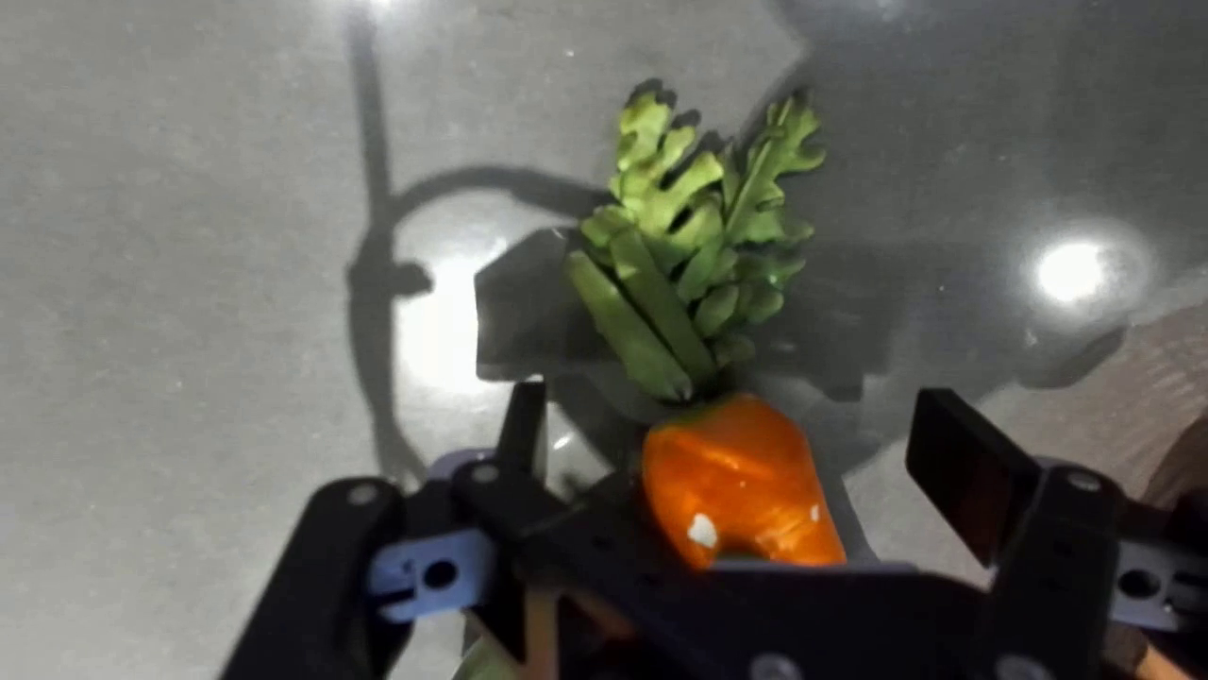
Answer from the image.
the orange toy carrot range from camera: 149 mm
